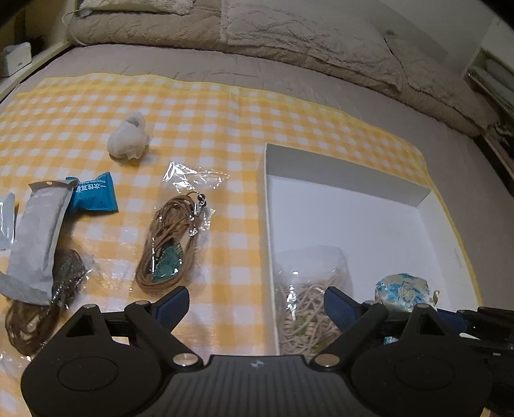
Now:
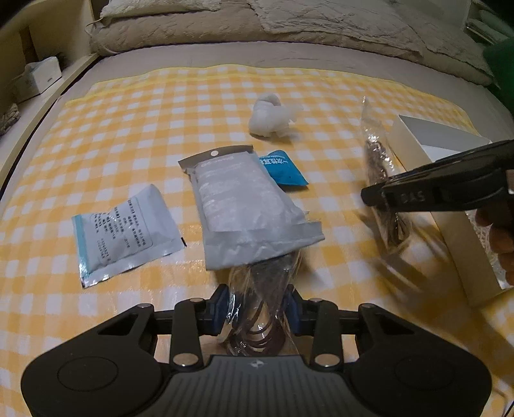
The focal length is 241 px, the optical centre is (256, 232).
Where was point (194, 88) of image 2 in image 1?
[103, 98]
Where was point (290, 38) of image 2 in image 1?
[247, 51]
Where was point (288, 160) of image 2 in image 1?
[109, 185]
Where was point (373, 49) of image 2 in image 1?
[341, 75]
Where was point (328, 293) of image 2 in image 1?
hidden
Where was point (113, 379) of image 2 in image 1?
on the gripper
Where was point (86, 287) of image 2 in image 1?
out of view
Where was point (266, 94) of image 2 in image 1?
[133, 114]
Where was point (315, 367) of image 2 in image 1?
on the gripper
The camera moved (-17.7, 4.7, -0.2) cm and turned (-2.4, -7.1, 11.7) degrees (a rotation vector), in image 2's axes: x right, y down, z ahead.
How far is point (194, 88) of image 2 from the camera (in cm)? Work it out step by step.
In image 1: (103, 98)
Lens distortion: too large to triangulate
Estimated depth ≈ 34.8 cm
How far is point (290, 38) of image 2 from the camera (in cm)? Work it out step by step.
In image 1: (247, 51)
Lens distortion: too large to triangulate
Estimated depth ≈ 55.8 cm
